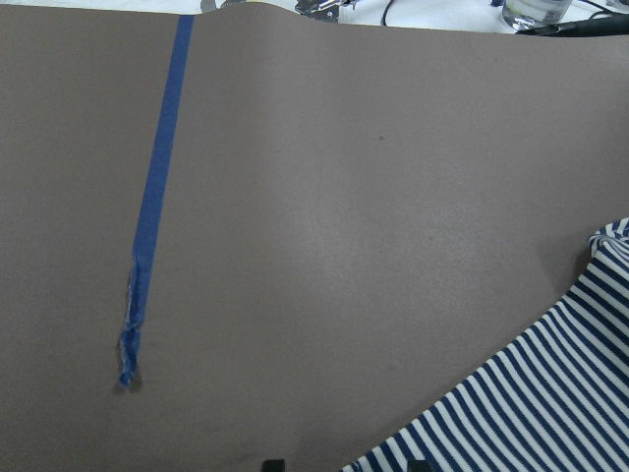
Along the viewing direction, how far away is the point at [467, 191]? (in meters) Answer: 0.248 meters.
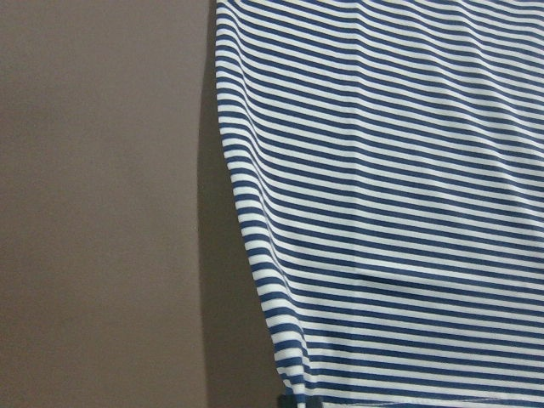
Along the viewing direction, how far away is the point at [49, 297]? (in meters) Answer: 0.183 meters.
